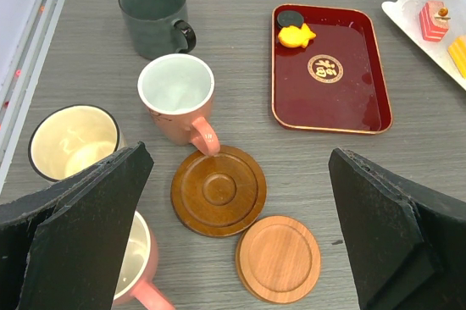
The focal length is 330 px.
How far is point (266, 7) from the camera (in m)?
0.577
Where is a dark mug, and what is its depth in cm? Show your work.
Pixel: (153, 0)
Opposite edges: (125, 24), (186, 10)
Size in pixels = sqrt((186 - 125)^2 + (24 - 10)^2) = 63 px
True size: about 8.4 cm
Distance from the camera = focal length * true size / size in pixels = 330 * 8.4 / 63 = 44.0 cm
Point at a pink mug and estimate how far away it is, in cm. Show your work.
Pixel: (175, 84)
Opposite edges: (173, 54), (181, 144)
Size in pixels = sqrt((181 - 173)^2 + (144 - 54)^2) = 90 px
True size: about 10.9 cm
Distance from the camera = focal length * true size / size in pixels = 330 * 10.9 / 90 = 40.0 cm
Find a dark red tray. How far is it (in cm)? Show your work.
Pixel: (347, 101)
Opposite edges: (272, 69), (381, 69)
Size in pixels = 381 - 272 = 109 px
True size: about 16.6 cm
Distance from the camera = focal length * true size / size in pixels = 330 * 16.6 / 109 = 50.3 cm
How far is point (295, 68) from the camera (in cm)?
50.7
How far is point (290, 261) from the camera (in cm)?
35.5
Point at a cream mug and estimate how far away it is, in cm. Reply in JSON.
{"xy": [78, 135], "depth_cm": 37.2}
